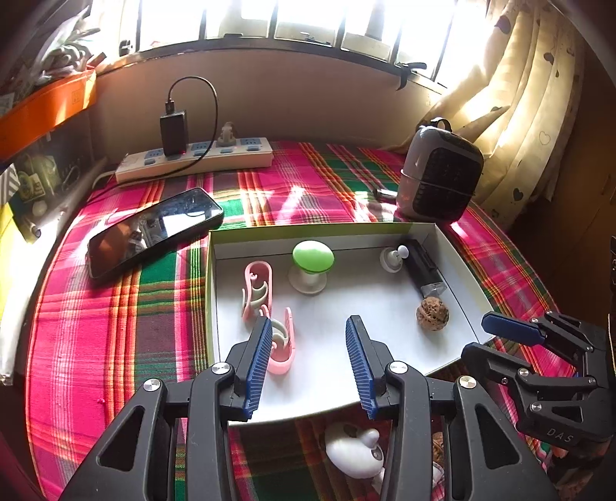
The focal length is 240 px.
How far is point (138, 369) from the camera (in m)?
0.13
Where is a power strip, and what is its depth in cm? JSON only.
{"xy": [251, 152], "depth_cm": 32.4}
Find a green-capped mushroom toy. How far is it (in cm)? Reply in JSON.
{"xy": [313, 258], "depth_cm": 18.5}
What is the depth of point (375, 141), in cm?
51.0
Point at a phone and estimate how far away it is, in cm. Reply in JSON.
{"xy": [142, 237], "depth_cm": 19.8}
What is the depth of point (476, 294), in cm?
19.4
